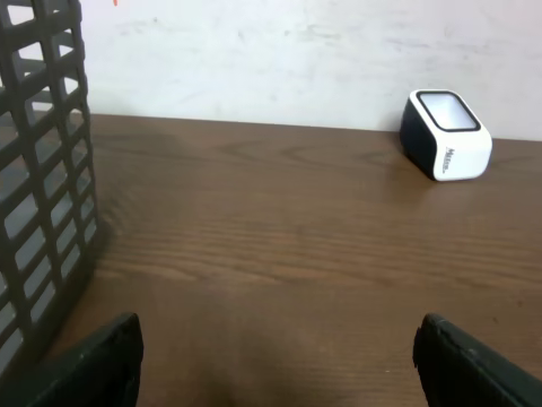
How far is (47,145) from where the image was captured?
0.715 ft

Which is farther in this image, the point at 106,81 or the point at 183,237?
the point at 106,81

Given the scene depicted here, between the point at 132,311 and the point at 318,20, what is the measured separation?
459mm

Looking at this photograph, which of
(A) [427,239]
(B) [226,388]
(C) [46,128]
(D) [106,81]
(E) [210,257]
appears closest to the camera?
(C) [46,128]

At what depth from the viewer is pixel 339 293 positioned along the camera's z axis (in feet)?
1.057

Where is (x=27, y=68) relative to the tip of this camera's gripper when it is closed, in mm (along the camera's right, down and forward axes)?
(-124, -102, 91)

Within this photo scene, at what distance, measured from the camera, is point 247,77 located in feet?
1.882

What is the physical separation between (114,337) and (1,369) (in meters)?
0.169

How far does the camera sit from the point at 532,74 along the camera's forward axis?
1.871 ft

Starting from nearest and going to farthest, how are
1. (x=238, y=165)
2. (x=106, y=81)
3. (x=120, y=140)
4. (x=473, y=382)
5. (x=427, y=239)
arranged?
(x=473, y=382), (x=427, y=239), (x=238, y=165), (x=120, y=140), (x=106, y=81)

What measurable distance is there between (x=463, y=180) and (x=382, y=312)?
11.28 inches

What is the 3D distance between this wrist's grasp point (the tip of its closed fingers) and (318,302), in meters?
0.227

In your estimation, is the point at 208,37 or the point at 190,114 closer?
the point at 208,37

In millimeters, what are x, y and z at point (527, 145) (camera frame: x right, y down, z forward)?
(438, -99, 613)

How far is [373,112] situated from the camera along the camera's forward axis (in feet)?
1.987

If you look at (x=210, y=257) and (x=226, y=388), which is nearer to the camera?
(x=226, y=388)

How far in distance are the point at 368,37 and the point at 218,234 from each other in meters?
0.379

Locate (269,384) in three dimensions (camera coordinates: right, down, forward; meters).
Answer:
(-0.001, 0.124, 0.250)

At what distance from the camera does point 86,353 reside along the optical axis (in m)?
0.073

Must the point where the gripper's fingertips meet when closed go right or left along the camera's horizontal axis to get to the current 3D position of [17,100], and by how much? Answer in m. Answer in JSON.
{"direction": "left", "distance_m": 0.124}

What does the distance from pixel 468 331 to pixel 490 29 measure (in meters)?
0.464

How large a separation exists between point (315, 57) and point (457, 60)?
0.221 m

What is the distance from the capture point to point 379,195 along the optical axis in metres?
0.457

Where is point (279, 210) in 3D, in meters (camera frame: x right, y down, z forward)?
(0.010, 0.008, 0.417)

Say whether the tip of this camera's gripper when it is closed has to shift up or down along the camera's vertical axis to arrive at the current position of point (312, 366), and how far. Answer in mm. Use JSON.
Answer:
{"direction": "down", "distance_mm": 84}

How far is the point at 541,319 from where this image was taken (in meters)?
0.310

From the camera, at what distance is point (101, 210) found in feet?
1.304
